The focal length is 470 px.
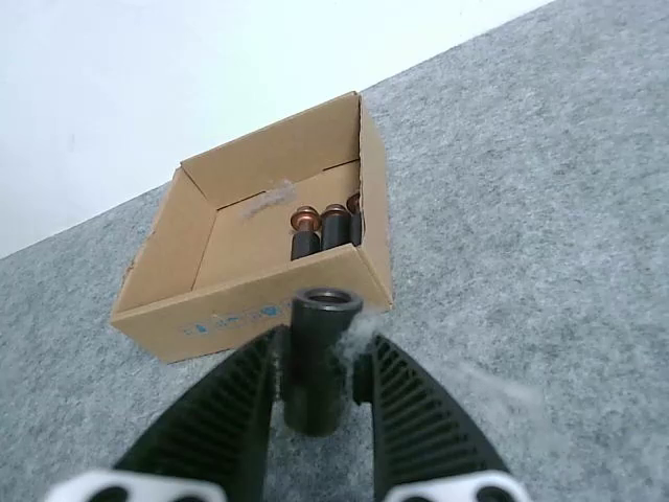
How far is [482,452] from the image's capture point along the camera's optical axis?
0.282 ft

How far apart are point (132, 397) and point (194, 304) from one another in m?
0.090

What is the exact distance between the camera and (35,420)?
312mm

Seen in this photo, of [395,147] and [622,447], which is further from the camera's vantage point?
[395,147]

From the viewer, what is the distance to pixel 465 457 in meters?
0.085

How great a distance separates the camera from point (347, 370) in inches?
4.86

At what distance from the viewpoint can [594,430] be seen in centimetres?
16.4

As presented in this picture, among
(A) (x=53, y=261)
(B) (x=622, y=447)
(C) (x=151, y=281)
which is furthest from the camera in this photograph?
(A) (x=53, y=261)

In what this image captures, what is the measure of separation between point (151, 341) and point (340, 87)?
0.281 metres

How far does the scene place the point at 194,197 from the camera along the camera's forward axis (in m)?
0.360

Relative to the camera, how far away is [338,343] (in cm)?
12.1

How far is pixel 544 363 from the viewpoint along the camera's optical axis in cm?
18.7

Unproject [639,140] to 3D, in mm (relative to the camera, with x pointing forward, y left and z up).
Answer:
(240, -149, 56)

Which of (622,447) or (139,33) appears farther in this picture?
(139,33)

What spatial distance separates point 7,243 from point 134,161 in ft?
0.624

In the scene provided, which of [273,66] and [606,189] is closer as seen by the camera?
[606,189]

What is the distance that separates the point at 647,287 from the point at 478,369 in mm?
75

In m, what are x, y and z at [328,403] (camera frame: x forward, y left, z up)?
(0.124, 0.005, -0.040)

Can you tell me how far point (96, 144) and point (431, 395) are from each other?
0.441m

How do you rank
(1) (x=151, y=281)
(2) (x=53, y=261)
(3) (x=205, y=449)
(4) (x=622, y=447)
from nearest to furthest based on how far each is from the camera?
(3) (x=205, y=449), (4) (x=622, y=447), (1) (x=151, y=281), (2) (x=53, y=261)

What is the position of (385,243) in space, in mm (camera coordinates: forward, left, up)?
(257, -21, 5)

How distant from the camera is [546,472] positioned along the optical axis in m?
0.162

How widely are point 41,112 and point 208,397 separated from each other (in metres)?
0.427
